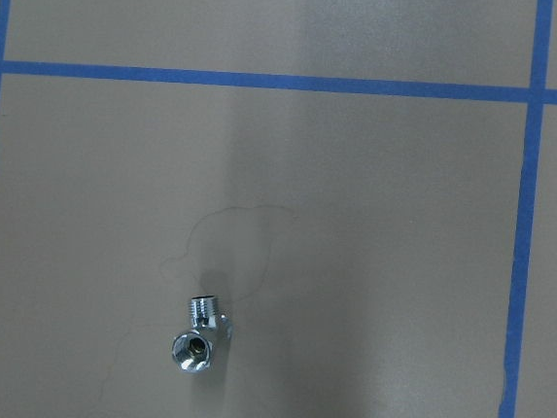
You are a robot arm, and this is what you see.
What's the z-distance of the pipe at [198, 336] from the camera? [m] 0.276 m
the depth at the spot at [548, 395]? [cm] 29.4 cm
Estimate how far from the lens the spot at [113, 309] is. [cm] 33.9 cm
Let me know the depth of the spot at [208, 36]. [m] 0.334 m
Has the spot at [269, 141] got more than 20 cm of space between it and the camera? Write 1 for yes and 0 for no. 1
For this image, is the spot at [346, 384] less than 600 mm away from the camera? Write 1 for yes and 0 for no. 1
